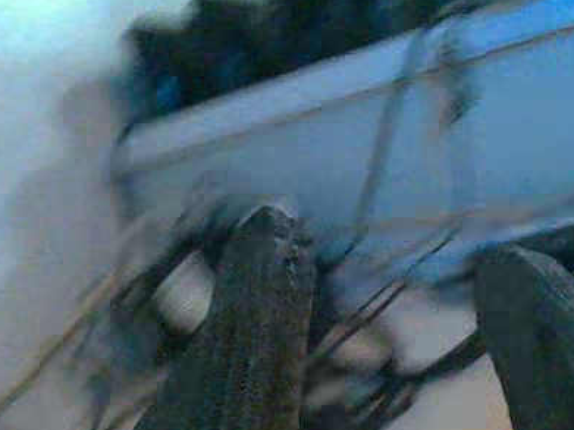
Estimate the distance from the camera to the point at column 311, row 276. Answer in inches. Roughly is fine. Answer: approx. 4 inches
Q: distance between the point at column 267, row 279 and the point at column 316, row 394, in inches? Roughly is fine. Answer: approx. 15 inches
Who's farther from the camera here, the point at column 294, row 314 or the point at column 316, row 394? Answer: the point at column 316, row 394
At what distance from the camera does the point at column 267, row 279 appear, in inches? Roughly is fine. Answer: approx. 3 inches
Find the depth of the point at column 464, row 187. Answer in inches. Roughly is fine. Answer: approx. 21 inches
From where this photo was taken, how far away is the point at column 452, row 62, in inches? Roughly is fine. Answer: approx. 20 inches
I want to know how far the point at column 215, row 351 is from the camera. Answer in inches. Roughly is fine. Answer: approx. 3 inches
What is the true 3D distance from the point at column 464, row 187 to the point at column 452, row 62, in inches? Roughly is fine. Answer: approx. 4 inches
